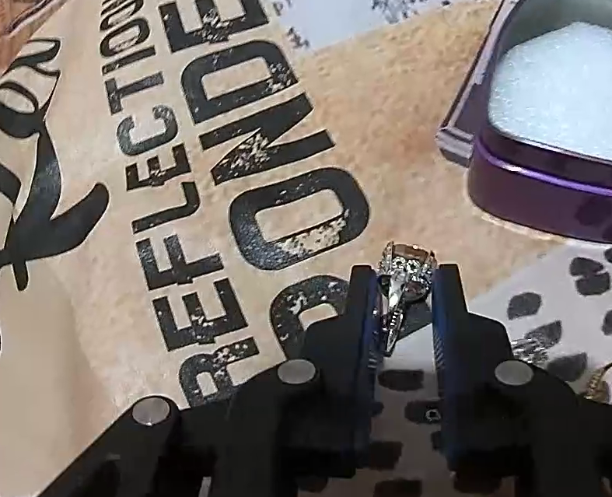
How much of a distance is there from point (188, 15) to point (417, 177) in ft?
0.376

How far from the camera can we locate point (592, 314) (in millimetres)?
116

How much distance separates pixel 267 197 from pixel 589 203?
0.305ft

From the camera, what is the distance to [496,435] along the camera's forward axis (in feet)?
0.228

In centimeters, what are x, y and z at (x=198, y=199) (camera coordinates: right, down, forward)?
(-3.3, -1.4, 14.5)

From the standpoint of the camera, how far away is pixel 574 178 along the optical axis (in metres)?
0.107

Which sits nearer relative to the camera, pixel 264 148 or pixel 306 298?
pixel 306 298

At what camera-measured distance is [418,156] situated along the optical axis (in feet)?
0.486

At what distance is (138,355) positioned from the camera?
122mm

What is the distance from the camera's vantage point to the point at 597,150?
11.6cm

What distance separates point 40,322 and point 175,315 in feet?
0.169

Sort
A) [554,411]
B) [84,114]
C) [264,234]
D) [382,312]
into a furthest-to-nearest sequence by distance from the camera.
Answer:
[84,114], [264,234], [382,312], [554,411]

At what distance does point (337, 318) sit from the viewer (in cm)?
10.0

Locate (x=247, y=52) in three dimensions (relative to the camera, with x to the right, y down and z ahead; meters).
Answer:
(-0.024, -0.073, 0.171)

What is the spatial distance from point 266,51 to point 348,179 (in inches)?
2.55

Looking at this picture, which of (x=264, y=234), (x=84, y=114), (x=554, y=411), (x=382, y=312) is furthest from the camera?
(x=84, y=114)

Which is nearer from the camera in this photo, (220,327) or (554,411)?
(554,411)

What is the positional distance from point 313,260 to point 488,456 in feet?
0.258

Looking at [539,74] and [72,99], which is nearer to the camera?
[539,74]

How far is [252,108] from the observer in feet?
0.534

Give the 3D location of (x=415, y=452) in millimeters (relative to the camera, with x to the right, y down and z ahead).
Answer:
(24, 50, 107)

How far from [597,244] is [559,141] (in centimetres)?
3.4

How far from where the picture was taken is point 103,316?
5.07 inches
